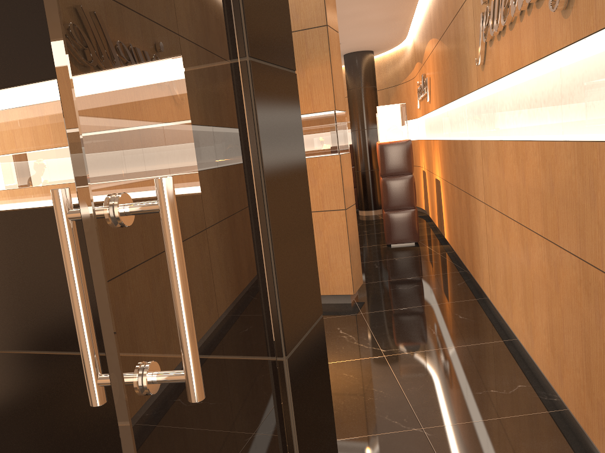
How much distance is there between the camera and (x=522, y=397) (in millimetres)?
3001

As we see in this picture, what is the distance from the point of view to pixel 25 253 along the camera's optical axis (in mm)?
1820

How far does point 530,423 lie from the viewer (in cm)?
273

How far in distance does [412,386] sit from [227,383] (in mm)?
2446

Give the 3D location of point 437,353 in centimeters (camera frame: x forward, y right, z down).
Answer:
(374, 96, 90)

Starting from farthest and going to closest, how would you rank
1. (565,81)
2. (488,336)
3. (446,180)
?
(446,180)
(488,336)
(565,81)

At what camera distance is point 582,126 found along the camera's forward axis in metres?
2.17

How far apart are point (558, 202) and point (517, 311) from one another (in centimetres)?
124

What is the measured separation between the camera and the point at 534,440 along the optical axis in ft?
8.48

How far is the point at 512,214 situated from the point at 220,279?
2.79 metres

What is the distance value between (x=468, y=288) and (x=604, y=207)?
3.26 metres

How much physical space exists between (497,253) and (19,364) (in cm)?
327

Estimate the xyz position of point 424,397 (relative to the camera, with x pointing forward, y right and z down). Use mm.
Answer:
(3126, 728, 1024)

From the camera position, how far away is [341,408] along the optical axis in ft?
10.2

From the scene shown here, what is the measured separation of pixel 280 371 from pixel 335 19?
4139 mm

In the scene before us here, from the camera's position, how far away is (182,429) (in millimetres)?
845

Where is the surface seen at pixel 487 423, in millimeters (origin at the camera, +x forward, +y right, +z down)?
(2784, 984, 1047)

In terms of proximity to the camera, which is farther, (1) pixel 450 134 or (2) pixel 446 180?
(2) pixel 446 180

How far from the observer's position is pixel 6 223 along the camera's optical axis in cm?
182

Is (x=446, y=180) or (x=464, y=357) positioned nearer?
(x=464, y=357)

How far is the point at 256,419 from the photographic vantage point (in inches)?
50.6

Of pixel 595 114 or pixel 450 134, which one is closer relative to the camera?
pixel 595 114

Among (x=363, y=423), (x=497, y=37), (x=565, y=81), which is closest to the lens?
(x=565, y=81)
